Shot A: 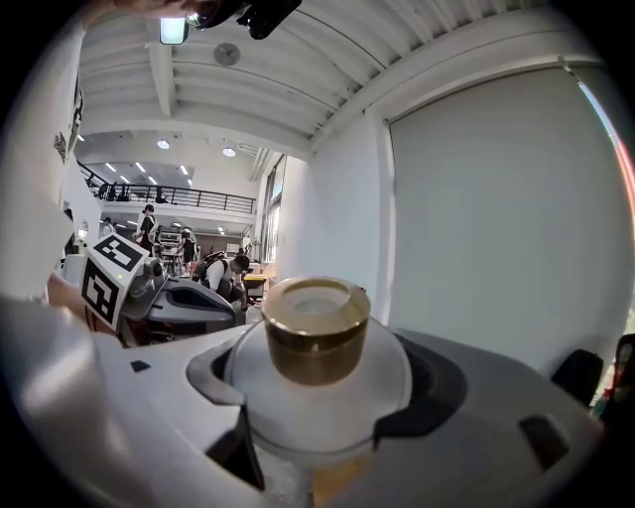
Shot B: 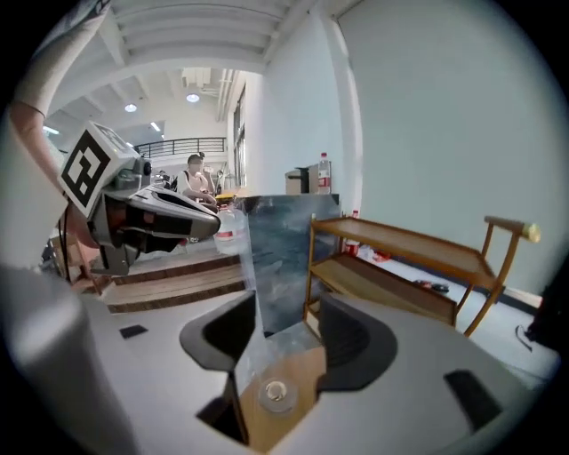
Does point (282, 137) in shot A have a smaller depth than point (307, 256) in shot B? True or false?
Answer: false
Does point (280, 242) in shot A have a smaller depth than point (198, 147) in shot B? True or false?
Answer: true
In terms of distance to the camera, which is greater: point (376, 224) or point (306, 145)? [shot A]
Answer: point (306, 145)
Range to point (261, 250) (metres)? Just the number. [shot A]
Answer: 5.56
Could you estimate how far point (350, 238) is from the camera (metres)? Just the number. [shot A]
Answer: 1.32
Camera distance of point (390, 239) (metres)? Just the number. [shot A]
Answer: 1.14
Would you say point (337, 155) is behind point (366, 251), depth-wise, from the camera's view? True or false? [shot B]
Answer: false
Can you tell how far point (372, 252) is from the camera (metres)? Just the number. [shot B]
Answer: 0.85
